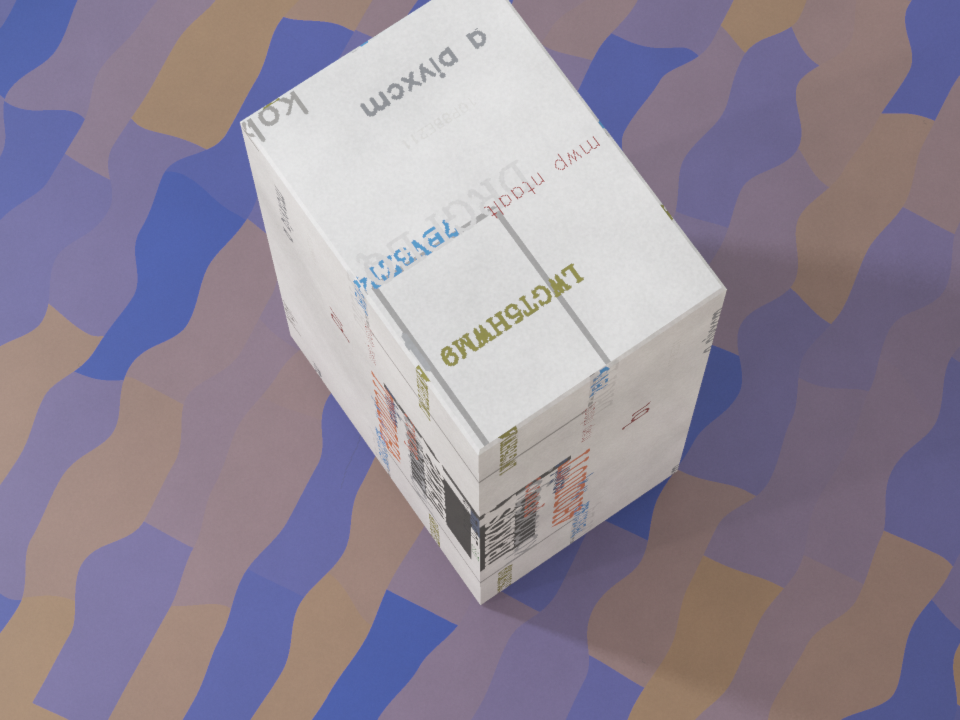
At what distance from the camera does the box near <483, 283> appear? Round it.
57 centimeters
The spot at <548, 506> — depth? Round it.
65 centimeters
What's the spatial distance between the box near <483, 283> and the spot at <401, 13>? Round it.
21 centimeters
The spot at <358, 253> — depth? Round it.
57 centimeters
What's the range from the camera to the spot at <464, 262>? Round it.
57 centimeters
Work out how much farther the spot at <697, 49> lies from the camera than the spot at <660, 401> does. Round it.
13 centimeters
Estimate depth: the spot at <378, 27>. Round it.
75 centimeters
